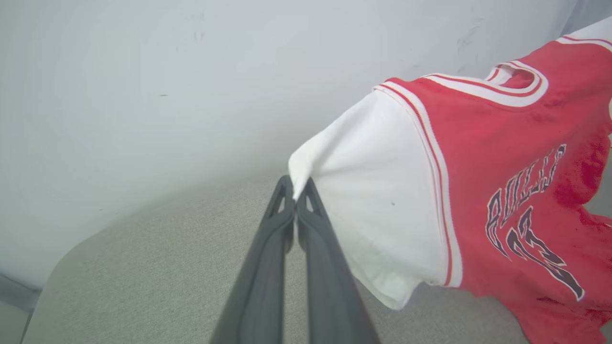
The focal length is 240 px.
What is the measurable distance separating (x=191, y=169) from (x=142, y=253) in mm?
251

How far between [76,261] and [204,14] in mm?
497

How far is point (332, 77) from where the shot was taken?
1.930 ft

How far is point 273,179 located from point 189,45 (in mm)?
304

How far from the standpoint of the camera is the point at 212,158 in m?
0.593

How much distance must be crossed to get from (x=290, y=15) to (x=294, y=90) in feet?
0.521

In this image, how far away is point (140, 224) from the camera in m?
0.435

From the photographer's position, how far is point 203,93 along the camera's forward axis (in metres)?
0.500

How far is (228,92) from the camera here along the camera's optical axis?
0.519 meters

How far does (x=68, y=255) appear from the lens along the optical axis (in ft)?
1.353

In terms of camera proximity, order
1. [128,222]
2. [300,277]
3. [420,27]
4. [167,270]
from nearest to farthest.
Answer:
[300,277] → [167,270] → [128,222] → [420,27]

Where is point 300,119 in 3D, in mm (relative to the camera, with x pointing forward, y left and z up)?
(624, 15, 119)

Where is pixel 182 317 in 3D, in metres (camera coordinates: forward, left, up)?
(0.294, 0.158, -0.198)

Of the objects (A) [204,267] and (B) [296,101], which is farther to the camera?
(B) [296,101]

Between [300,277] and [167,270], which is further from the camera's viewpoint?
[167,270]

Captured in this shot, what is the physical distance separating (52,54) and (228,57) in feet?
0.969

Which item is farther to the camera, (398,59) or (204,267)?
(398,59)

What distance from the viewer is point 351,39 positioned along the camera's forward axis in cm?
55.2

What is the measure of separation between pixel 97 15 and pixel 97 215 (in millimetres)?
460

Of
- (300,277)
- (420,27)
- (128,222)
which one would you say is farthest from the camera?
(420,27)

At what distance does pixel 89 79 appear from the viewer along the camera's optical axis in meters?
0.411

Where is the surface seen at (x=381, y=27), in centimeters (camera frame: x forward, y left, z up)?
(56.2, -18.3, 33.0)

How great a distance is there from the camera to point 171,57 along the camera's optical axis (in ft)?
1.449
